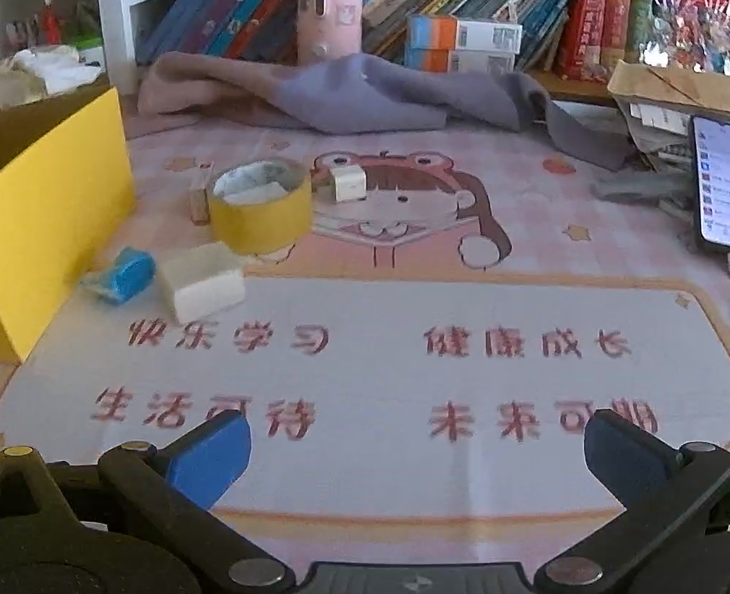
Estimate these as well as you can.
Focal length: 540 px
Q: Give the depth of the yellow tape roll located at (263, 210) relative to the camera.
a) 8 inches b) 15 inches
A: b) 15 inches
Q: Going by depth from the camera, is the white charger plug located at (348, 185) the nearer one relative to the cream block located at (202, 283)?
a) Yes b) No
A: b) No
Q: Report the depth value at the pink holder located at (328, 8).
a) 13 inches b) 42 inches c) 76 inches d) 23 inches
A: d) 23 inches
